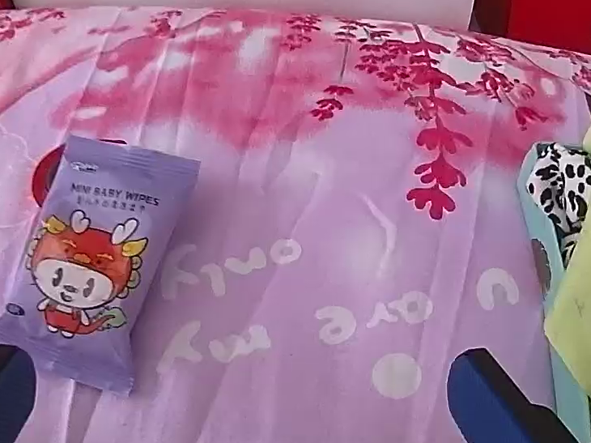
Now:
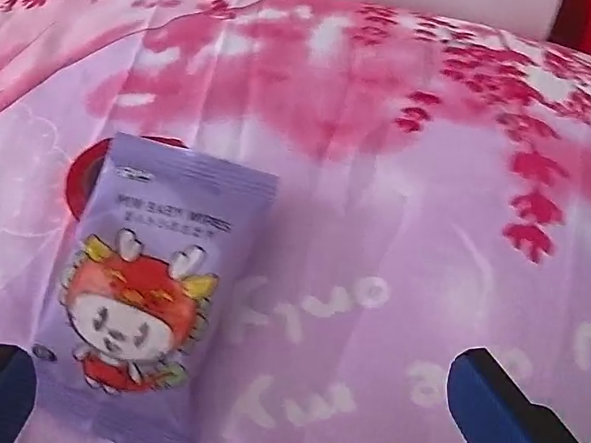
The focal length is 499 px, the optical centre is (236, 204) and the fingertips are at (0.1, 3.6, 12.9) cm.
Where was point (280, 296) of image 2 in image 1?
[207, 259]
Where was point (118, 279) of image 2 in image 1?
[70, 245]
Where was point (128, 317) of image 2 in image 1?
[78, 275]
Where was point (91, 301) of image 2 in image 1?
[49, 264]
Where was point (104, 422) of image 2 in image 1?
[63, 362]
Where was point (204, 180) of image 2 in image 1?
[139, 167]
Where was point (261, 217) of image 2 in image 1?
[187, 195]
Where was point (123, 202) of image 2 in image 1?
[75, 189]
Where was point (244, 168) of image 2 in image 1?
[172, 156]
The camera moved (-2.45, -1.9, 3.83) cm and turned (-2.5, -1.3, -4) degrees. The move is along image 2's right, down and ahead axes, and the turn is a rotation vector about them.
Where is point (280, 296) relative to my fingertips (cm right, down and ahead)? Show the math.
Same point in image 1: (207, 259)
Lens distortion: small
Corrected for the turn = (207, 259) rotated by (2.5, 1.3, 4) degrees = (215, 235)
Parallax in x = 215 - 280 = -65 px
Pixels from centre = 215 - 236 = -21 px
Depth = (focal length * move right - pixels from centre * move ahead) / parallax = (499 * (-2.45) - (-21) * 3.83) / (-65) = (-1222.55 - (-80.43)) / (-65) = -1142.12 / (-65) = 17.6 cm
Right of the camera = (x - centre x) * depth / focal length = (280 - 236) * 17.6 / 499 = 1.6 cm
Down from the camera = (y - centre y) * depth / focal length = (296 - 204) * 17.6 / 499 = 3.2 cm
Offset = (right, down, depth) - fingertips = (1.6, 3.2, 17.6) - (0.1, 3.6, 12.9) = (1.5, -0.4, 4.7) cm
Between the fingers? no
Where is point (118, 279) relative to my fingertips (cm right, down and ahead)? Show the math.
Same point in image 1: (70, 245)
Lens distortion: small
Corrected for the turn = (70, 245) rotated by (2.5, 1.3, 4) degrees = (81, 212)
Parallax in y = 212 - 279 = -67 px
Pixels from centre = 212 - 204 = 8 px
Depth = (focal length * move down - pixels from centre * move ahead) / parallax = (499 * (-1.9) - 8 * 3.83) / (-67) = (-948.1 - 30.64) / (-67) = -978.74 / (-67) = 14.6 cm
Right of the camera = (x - centre x) * depth / focal length = (118 - 236) * 14.6 / 499 = -3.5 cm
Down from the camera = (y - centre y) * depth / focal length = (279 - 204) * 14.6 / 499 = 2.2 cm
Offset = (right, down, depth) - fingertips = (-3.5, 2.2, 14.6) - (0.1, 3.6, 12.9) = (-3.6, -1.4, 1.7) cm
Between the fingers? no
